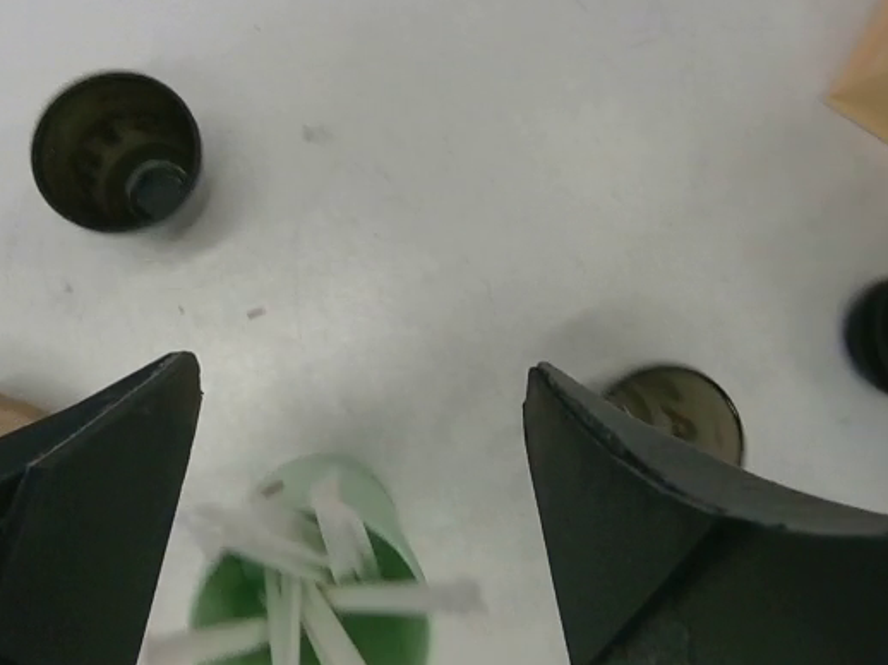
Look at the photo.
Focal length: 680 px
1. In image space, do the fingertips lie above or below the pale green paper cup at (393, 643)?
The fingertips appear above the pale green paper cup at (393, 643) in the picture.
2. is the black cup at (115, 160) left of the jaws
Yes
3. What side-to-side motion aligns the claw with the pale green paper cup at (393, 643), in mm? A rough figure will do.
Relative to the jaws, the side-to-side position of the pale green paper cup at (393, 643) is 11 millimetres right.
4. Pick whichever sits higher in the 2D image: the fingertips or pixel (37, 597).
In the 2D image, the fingertips appear higher than pixel (37, 597).
